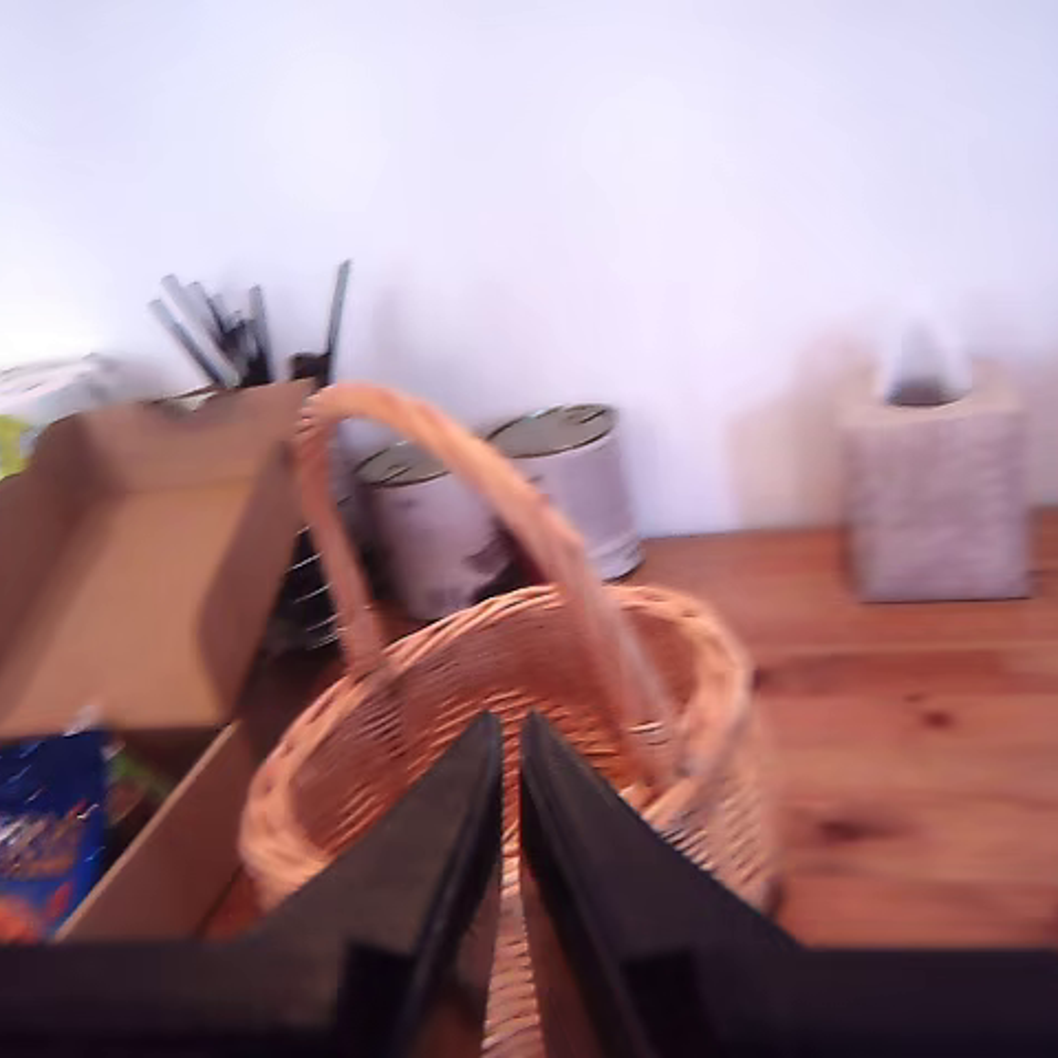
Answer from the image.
The true length of the tissue box, not its pixel size, is 6.6 inches.
Seen from the camera, the tissue box lies at a depth of 23.5 inches.
